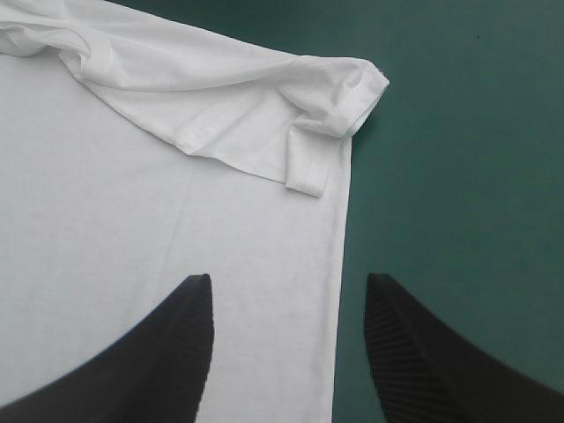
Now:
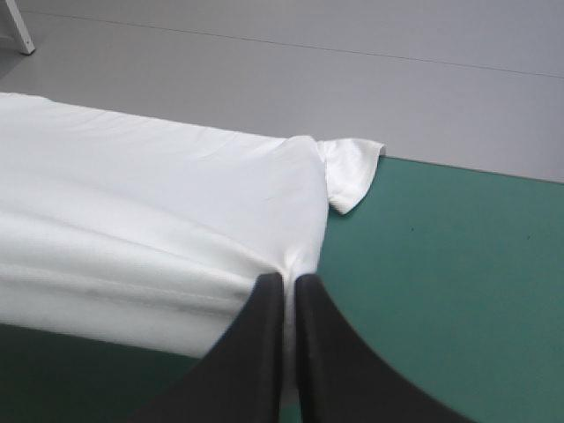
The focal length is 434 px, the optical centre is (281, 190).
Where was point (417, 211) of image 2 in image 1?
[492, 24]
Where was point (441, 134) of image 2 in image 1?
out of view
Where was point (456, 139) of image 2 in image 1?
out of view
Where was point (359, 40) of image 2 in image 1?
out of view
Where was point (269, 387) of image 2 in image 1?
on the gripper
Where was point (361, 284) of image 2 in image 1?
[433, 88]
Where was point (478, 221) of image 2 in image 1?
[554, 34]
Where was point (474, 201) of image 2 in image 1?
[551, 16]
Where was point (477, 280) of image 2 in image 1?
[547, 85]
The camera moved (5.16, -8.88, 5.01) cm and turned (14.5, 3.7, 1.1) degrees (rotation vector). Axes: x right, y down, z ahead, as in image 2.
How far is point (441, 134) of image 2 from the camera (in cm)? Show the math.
Match in image 1: out of view, so can't triangulate
Depth by eye ~ 63.0 cm
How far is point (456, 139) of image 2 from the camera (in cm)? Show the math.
Match in image 1: out of view, so can't triangulate
Depth by eye ~ 62.3 cm
